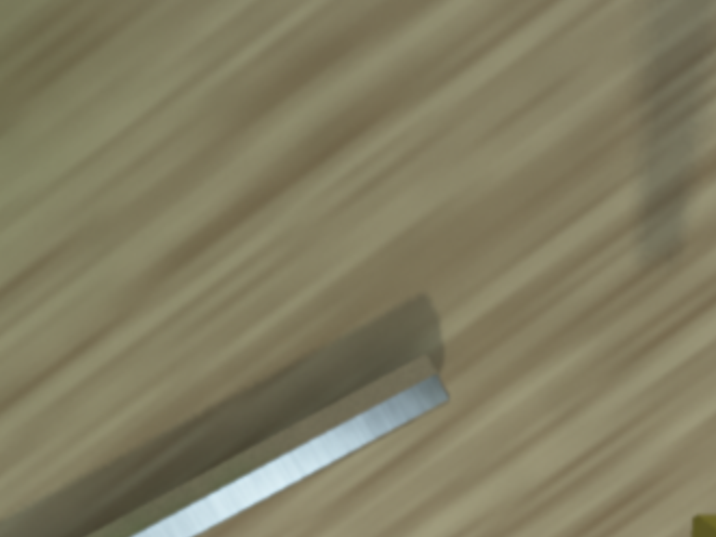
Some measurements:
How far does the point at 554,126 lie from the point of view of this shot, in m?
About 0.151 meters.

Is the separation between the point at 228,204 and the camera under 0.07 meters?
no

